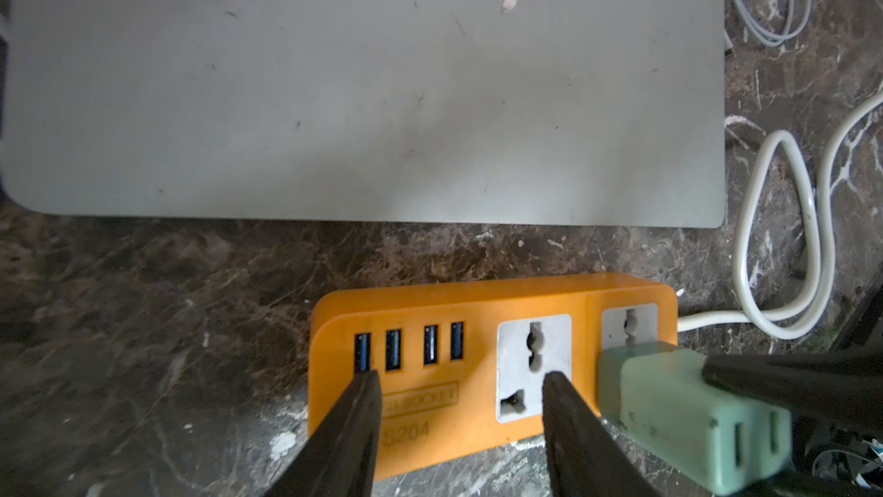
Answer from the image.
Would the jaws have to travel up or down in the wrist-cam image to be aimed directly at the silver laptop? Answer in a sentence.
=> Aiming the end effector at the silver laptop requires, in the camera image, a move up.
Give the vertical distance between the gripper's pointing direction and the green adapter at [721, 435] in the hand-mounted camera view. Answer in a sentence.
=> In the eye-in-hand camera, the up/down gap between the gripper's aim and the green adapter is 9 millimetres down.
Determine the left-right offset of the green adapter from the fingertips. Answer in a sentence.
=> Lining my fingers up with the green adapter takes a sideways move of 76 millimetres right.
By how much, and which way, is the silver laptop off to the side of the gripper? Answer in a sentence.
=> Taken left-right from the claw, the silver laptop is located 65 millimetres left.
How far from the tips of my gripper is the orange power strip? Reply in plain English.
=> Distance from the fingertips to the orange power strip: 15 millimetres.
